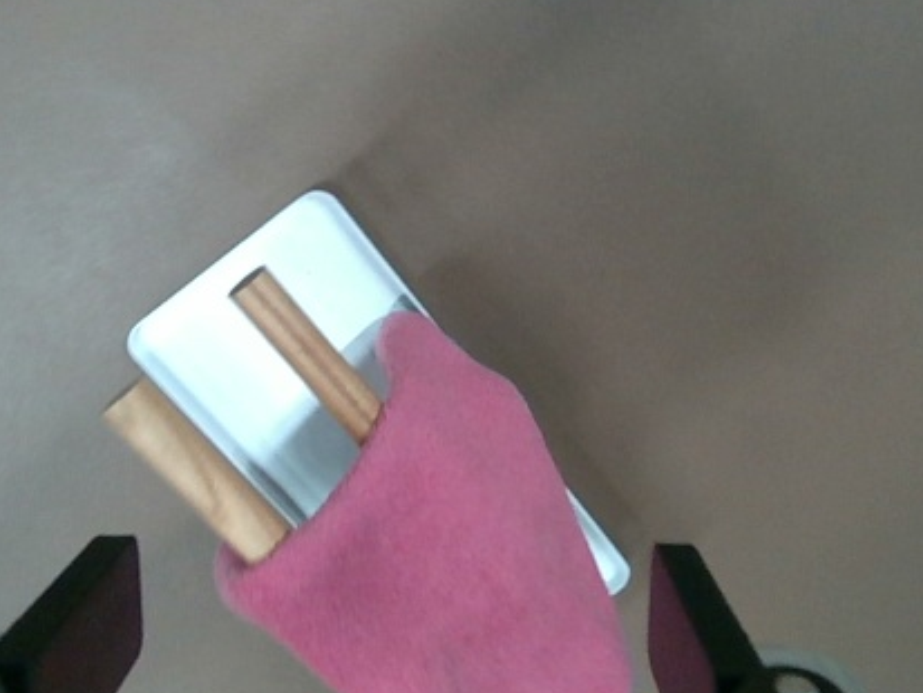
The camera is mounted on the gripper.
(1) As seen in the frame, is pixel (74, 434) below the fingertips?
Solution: no
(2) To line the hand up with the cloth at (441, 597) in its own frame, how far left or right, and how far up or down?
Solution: right: 0.3 in, down: 2.0 in
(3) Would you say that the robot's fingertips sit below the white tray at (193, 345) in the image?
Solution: yes
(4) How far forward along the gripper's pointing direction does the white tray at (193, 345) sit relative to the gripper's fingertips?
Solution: 7.7 in
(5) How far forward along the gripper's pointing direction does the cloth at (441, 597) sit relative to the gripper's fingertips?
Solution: 4.1 in
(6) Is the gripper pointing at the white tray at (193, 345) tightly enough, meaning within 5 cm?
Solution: no
